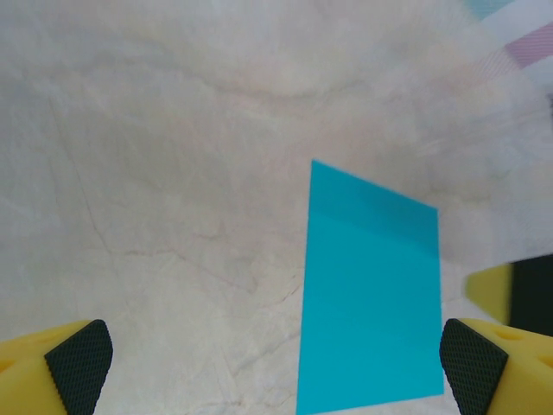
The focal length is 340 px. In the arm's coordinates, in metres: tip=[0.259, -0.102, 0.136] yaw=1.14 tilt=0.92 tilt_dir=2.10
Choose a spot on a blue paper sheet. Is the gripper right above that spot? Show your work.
Blue paper sheet: at (371, 319)
Where the gripper would land: (142, 319)
Error right in the picture ≈ 0.192 m
Error up in the picture ≈ -0.008 m
Picture right, in the arm's axes = (cos(yaw), sin(yaw)) = (cos(1.14), sin(1.14)) = (0.418, 0.909)
Picture up, in the arm's axes = (-sin(yaw), cos(yaw)) = (-0.909, 0.418)
Move = error right × picture right + error up × picture up = 0.192 × (0.418, 0.909) + (-0.008) × (-0.909, 0.418) = (0.088, 0.171) m
Goal = tip + move = (0.259, -0.102) + (0.088, 0.171) = (0.347, 0.069) m
Distance to move = √(0.088² + 0.171²) = 0.192 m
Lined up (within 0.02 m)? 0.192 ≥ 0.02, so no
